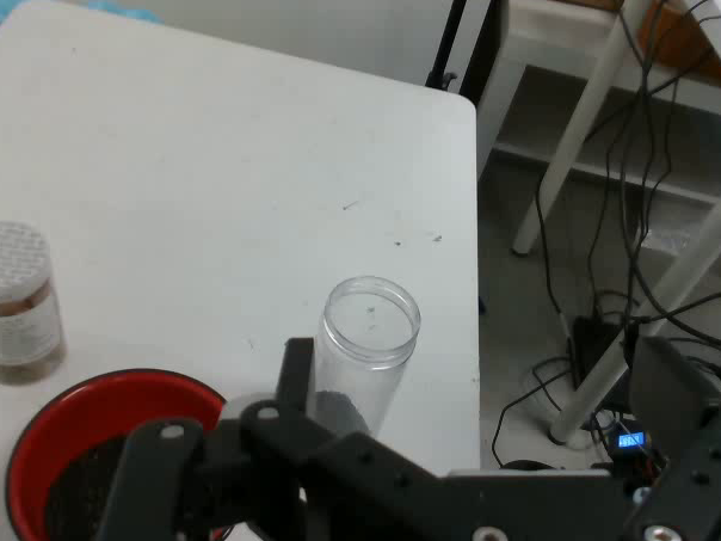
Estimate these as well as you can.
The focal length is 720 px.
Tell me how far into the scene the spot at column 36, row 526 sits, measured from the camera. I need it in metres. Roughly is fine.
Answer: about 0.46 metres
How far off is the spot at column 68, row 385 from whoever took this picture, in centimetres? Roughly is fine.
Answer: about 57 centimetres
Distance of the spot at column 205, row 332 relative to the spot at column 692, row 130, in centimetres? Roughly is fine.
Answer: about 132 centimetres
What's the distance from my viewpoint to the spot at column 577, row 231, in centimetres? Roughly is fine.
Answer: about 166 centimetres
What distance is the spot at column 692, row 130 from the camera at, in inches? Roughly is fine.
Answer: about 62 inches
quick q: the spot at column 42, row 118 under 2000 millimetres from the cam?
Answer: yes
